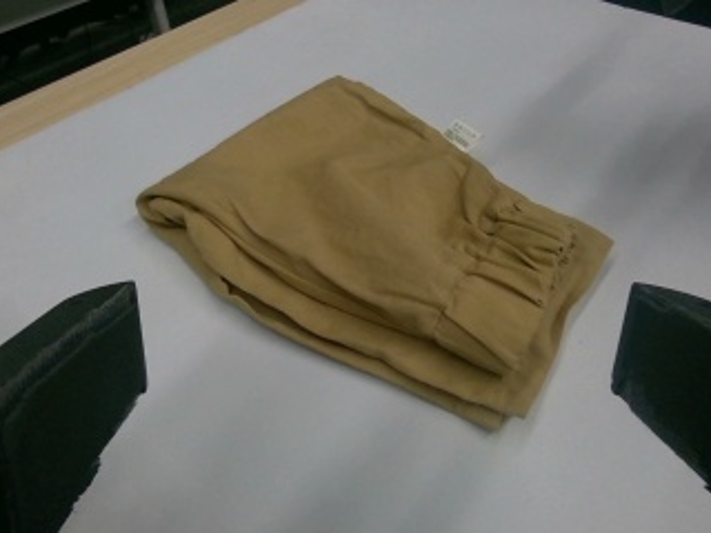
To fit around the garment, the fingers should spread 22.7 cm.
Of the garment and the small white label, the camera is closer to the garment.
distance from the small white label at <461, 134> to the garment at <341, 223> is roughly 11.2 cm
